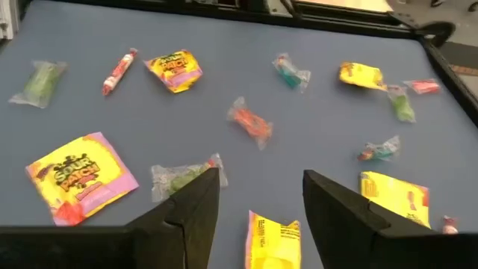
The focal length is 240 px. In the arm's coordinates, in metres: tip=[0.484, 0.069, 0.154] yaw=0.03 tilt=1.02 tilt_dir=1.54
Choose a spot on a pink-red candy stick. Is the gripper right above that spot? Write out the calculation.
Pink-red candy stick: pixel (110, 83)
Spot straight below the gripper: (234, 252)
Gap right in the image ≈ -0.168 m
Gap up in the image ≈ 0.191 m
Image right, in the arm's axes = (cos(yaw), sin(yaw)) = (cos(0.03), sin(0.03)) = (1.000, 0.030)
Image up, in the arm's axes = (-sin(yaw), cos(yaw)) = (-0.030, 1.000)
Move = gap right * image right + gap up * image up = -0.168 * (1.000, 0.030) + 0.191 * (-0.030, 1.000) = (-0.174, 0.186) m
Goal = tip + move = (0.484, 0.069) + (-0.174, 0.186) = (0.310, 0.255) m
Length of the move = sqrt((-0.174)^2 + 0.186^2) = 0.255 m
Lined up (within 0.02 m)? 0.255 >= 0.02, so no
